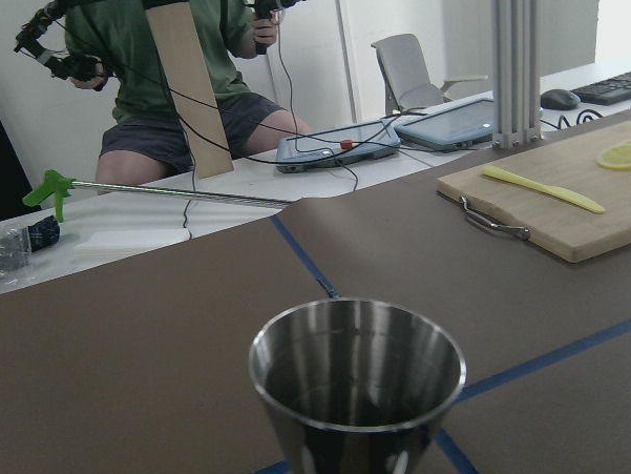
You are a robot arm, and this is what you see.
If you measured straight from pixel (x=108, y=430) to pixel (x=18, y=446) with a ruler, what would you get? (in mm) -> 71mm
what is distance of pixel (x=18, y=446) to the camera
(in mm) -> 364mm
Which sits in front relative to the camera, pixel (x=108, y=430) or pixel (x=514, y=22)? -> Pixel (x=108, y=430)
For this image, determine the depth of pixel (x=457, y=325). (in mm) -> 405mm
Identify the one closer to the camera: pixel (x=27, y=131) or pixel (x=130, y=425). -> Pixel (x=130, y=425)
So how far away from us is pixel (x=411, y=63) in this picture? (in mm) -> 2268mm
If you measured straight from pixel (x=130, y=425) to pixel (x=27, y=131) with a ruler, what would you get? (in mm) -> 2232mm
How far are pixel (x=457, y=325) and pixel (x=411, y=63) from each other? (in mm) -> 2081mm
